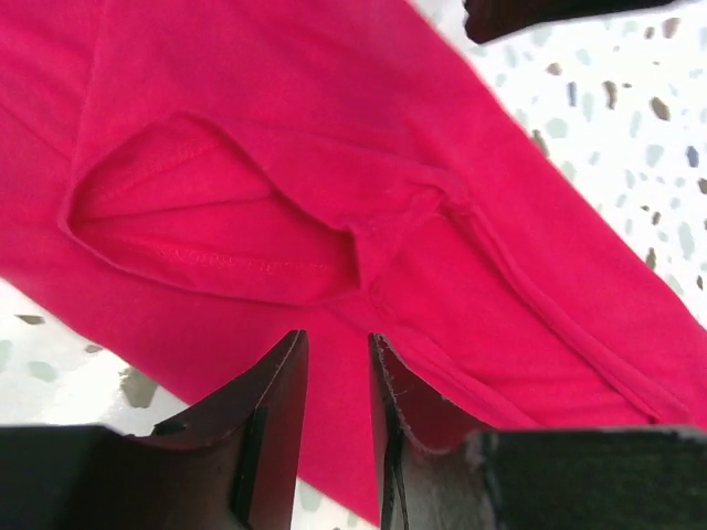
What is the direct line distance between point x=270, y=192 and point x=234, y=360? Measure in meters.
About 0.081 m

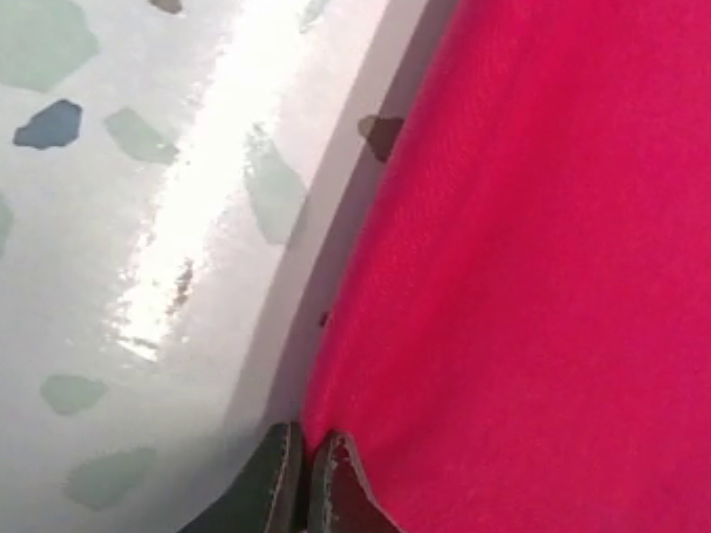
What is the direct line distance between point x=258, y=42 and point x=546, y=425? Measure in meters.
About 0.101 m

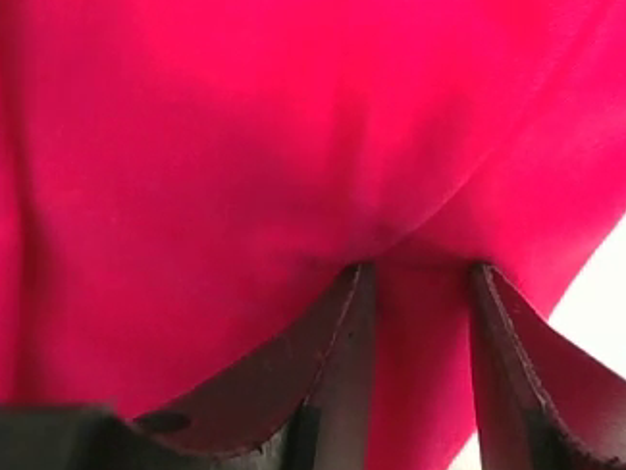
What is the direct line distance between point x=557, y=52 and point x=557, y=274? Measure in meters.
About 0.044 m

